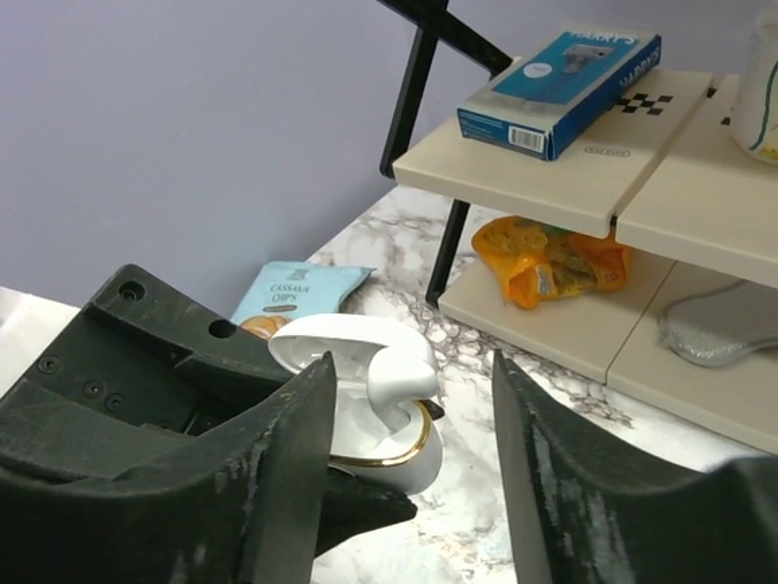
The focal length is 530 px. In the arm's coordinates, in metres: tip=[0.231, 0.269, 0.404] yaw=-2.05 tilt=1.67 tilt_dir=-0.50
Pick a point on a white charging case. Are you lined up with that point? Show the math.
White charging case: at (391, 447)
Going straight down, the gripper lands at: (412, 372)
Gap right in the picture ≈ -0.007 m
Gap up in the picture ≈ -0.018 m
Picture right, in the arm's axes = (cos(yaw), sin(yaw)) = (cos(-2.05), sin(-2.05)) = (-0.461, -0.887)
Picture up, in the arm's axes = (-sin(yaw), cos(yaw)) = (0.887, -0.461)
Move = gap right * picture right + gap up * picture up = -0.007 * (-0.461, -0.887) + (-0.018) * (0.887, -0.461) = (-0.013, 0.015) m
New position = tip + move = (0.231, 0.269) + (-0.013, 0.015) = (0.218, 0.284) m
Distance to move = sqrt((-0.013)^2 + 0.015^2) = 0.01985 m
Lined up (within 0.02 m)? 0.01985 < 0.02, so yes
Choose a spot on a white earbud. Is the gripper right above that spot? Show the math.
White earbud: at (399, 374)
Going straight down, the gripper lands at: (412, 372)
Gap right in the picture ≈ 0.000 m
Gap up in the picture ≈ -0.010 m
Picture right, in the arm's axes = (cos(yaw), sin(yaw)) = (cos(-2.05), sin(-2.05)) = (-0.461, -0.887)
Picture up, in the arm's axes = (-sin(yaw), cos(yaw)) = (0.887, -0.461)
Move = gap right * picture right + gap up * picture up = 0.000 * (-0.461, -0.887) + (-0.010) * (0.887, -0.461) = (-0.009, 0.005) m
New position = tip + move = (0.231, 0.269) + (-0.009, 0.005) = (0.222, 0.274) m
Distance to move = sqrt((-0.009)^2 + 0.005^2) = 0.010 m
Lined up (within 0.02 m)? 0.010 < 0.02, so yes
